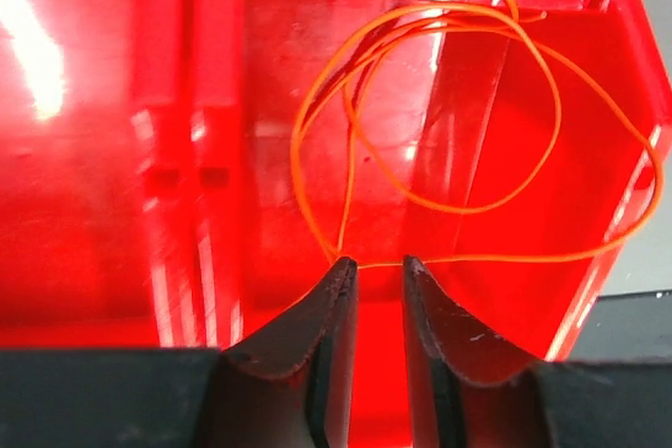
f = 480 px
How far is the red bin located at (123, 156) from the end effector fingertips? Report lengths in cm. Return JSON. -> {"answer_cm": 10.0}
